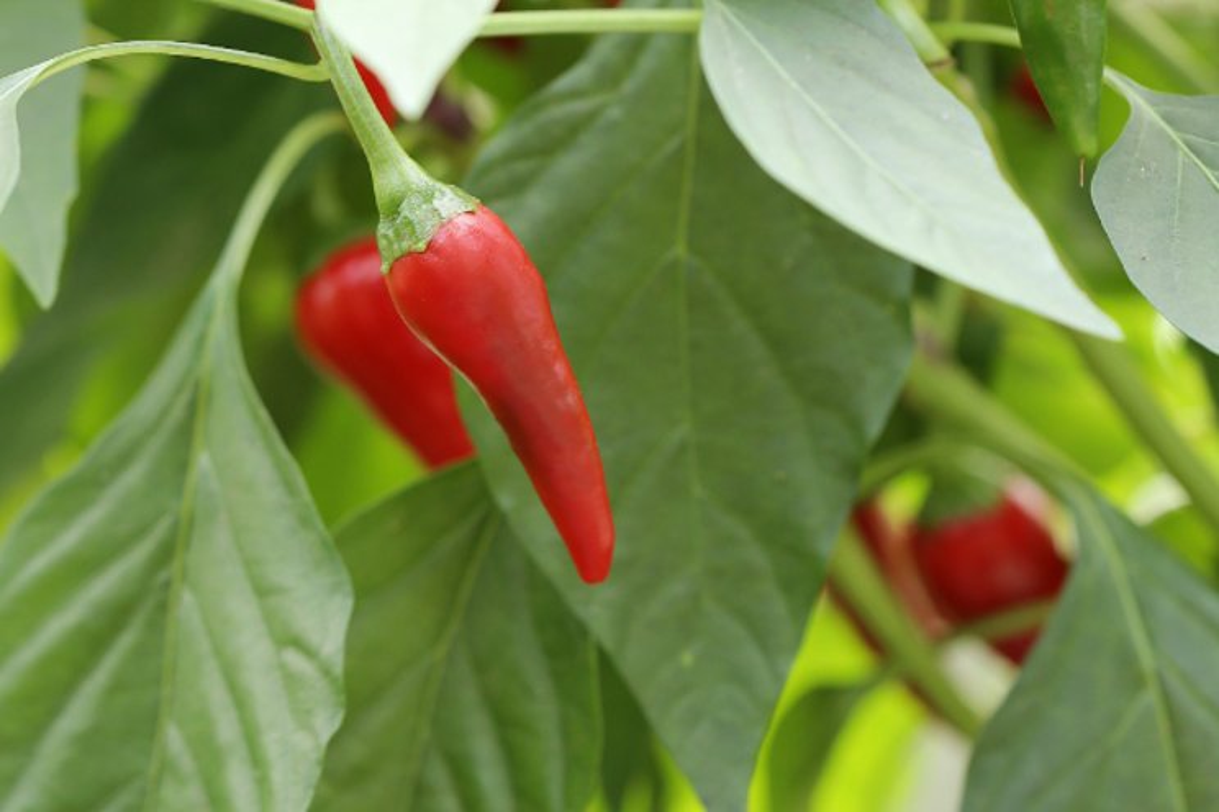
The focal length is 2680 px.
1. Is the curved red pepper seen at (513, 369) located more distant from the camera compared to the spot at (705, 138)?
no
2. how far away is the spot at (253, 599) from the camera in this shot
Answer in centimeters.
38.9 centimeters
3. Which is farther from the spot the photo was taken from, the spot at (765, 665) or the spot at (954, 223)?
the spot at (765, 665)
4. I'd like to know the distance between the curved red pepper seen at (513, 369) and the green stem seen at (182, 51). Answer in centimeters.
5.7 centimeters
5. what depth is the green stem seen at (182, 51) at
Answer in centimeters.
32.8 centimeters
6. Measure the straight-line distance from the spot at (954, 223) to the spot at (253, 599). Answer in centimeters.
13.7 centimeters
